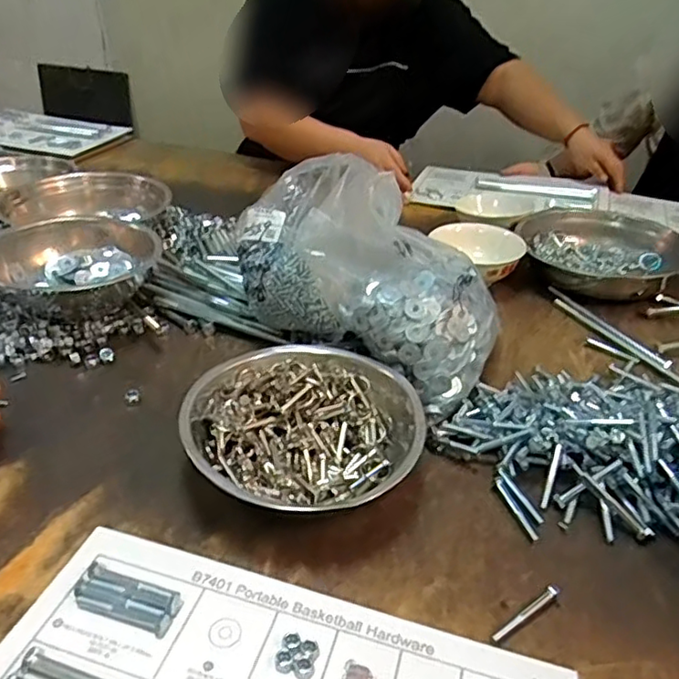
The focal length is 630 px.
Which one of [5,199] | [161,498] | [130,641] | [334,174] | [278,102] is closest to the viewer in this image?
[130,641]

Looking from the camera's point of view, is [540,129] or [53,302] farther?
[540,129]

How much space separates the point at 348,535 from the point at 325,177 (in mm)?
401

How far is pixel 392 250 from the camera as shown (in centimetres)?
66.6

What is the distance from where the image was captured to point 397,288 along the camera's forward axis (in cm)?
66.3

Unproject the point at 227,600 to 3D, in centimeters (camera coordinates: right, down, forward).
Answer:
(-8.3, 19.4, 46.7)

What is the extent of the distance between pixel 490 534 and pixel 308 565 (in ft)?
0.53

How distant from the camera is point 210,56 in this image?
2.32m

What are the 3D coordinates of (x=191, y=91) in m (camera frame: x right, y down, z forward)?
(-0.568, -0.949, 2.393)

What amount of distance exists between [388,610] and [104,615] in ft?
0.68

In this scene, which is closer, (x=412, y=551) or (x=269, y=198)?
(x=412, y=551)

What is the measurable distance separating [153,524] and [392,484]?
20.9 cm

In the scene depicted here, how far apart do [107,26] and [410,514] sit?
2.47 metres

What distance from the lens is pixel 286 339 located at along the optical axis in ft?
2.55

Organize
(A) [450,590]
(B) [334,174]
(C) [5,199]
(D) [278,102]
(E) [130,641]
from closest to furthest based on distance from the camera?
(E) [130,641], (A) [450,590], (B) [334,174], (C) [5,199], (D) [278,102]

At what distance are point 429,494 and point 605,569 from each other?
157mm

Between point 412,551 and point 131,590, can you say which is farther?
point 412,551

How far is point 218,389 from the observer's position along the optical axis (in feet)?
2.04

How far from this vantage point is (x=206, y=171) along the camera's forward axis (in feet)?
4.45

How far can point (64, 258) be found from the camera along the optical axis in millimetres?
843

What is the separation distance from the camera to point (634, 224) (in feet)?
3.35

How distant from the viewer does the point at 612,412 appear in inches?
24.57

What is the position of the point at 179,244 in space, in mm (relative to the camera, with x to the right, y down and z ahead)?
(-262, -156, 1024)
